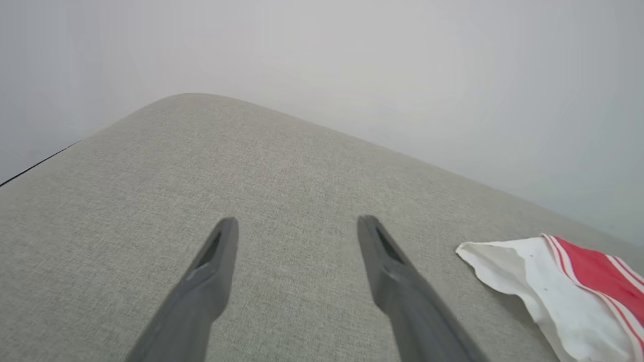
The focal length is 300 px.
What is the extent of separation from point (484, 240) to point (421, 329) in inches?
11.34

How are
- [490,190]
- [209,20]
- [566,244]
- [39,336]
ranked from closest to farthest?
[39,336], [566,244], [490,190], [209,20]

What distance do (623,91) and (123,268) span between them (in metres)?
0.769

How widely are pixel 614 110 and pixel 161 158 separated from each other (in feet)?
2.423

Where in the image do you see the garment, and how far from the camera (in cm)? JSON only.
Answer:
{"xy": [581, 311], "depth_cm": 24.5}

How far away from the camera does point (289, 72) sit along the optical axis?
1.904 ft

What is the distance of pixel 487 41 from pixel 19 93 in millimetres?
948

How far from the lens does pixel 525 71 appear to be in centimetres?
53.6

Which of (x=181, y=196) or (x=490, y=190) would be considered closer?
(x=181, y=196)

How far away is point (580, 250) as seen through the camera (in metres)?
0.327

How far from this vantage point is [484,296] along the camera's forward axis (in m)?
0.253

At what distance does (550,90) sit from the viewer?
548 mm

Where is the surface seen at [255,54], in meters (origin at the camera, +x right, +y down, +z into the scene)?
(-0.130, -0.244, 0.569)

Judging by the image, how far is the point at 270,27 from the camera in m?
0.540

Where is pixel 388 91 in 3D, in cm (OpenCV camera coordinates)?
(12.4, -16.8, 57.9)

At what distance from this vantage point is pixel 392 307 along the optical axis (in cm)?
7.8

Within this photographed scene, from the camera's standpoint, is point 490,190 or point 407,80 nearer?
point 490,190

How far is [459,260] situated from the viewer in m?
0.279
